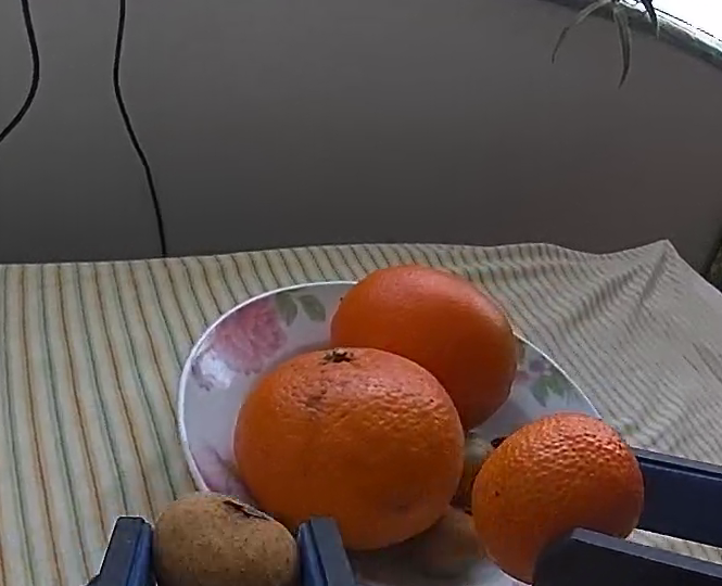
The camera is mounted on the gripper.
What's nearer the camera in this picture, pixel (239, 186) or pixel (327, 546)?
Pixel (327, 546) is closest.

Estimate the distance between the camera and pixel (478, 497). (in centimeters)
About 12.9 cm.

What's the additional depth of pixel (72, 213) compared with pixel (53, 535) in centimeters?
26.1 cm.

What's the z-distance of pixel (296, 41) from the camera in centimeters?
46.1 cm, roughly.

Tell me the distance between the camera and pixel (21, 164). (in centimeters)
Pixel (21, 164) sits about 41.2 cm away.

